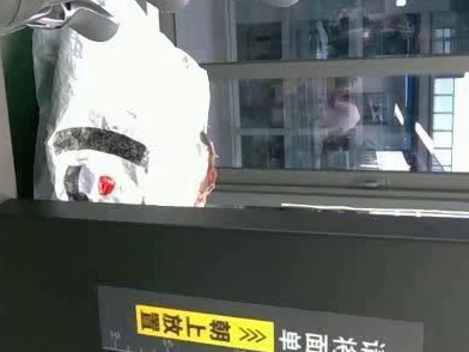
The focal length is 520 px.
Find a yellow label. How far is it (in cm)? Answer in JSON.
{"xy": [162, 322], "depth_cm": 34.2}
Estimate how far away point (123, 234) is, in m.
0.341
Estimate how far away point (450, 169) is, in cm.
208.3
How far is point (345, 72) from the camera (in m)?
2.156
